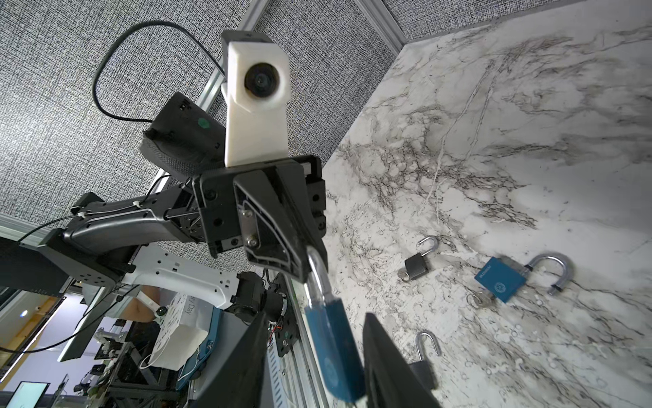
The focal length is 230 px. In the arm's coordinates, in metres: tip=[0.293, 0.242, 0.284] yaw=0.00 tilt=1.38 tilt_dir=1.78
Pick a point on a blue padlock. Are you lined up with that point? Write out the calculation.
Blue padlock: at (338, 357)
Going straight down, the gripper lands at: (321, 328)
Error right in the picture ≈ 0.003 m
Error up in the picture ≈ -0.009 m
Picture right, in the arm's axes = (cos(yaw), sin(yaw)) = (cos(0.00), sin(0.00)) = (1.000, 0.000)
Picture up, in the arm's axes = (-sin(yaw), cos(yaw)) = (0.000, 1.000)
Move = error right · picture right + error up · picture up = 0.003 · (1.000, 0.000) + (-0.009) · (0.000, 1.000) = (0.003, -0.009) m
Target = tip + move = (0.293, 0.242) + (0.003, -0.009) = (0.296, 0.233) m
Length of the move = √(0.003² + (-0.009)²) = 0.009 m
Lined up (within 0.02 m)? 0.009 < 0.02, so yes
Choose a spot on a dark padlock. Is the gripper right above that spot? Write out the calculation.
Dark padlock: at (415, 268)
Going straight down, the gripper lands at: (321, 328)
Error right in the picture ≈ -0.050 m, after correcting for the viewing angle (in raw pixels, the point is right of the landing spot)
Error up in the picture ≈ 0.147 m
Picture right, in the arm's axes = (cos(yaw), sin(yaw)) = (cos(0.00), sin(0.00)) = (1.000, 0.000)
Picture up, in the arm's axes = (-sin(yaw), cos(yaw)) = (0.000, 1.000)
Move = error right · picture right + error up · picture up = -0.050 · (1.000, 0.000) + 0.147 · (0.000, 1.000) = (-0.050, 0.147) m
Target = tip + move = (0.293, 0.242) + (-0.050, 0.147) = (0.243, 0.389) m
Length of the move = √((-0.050)² + 0.147²) = 0.155 m
Lined up (within 0.02 m)? 0.155 ≥ 0.02, so no
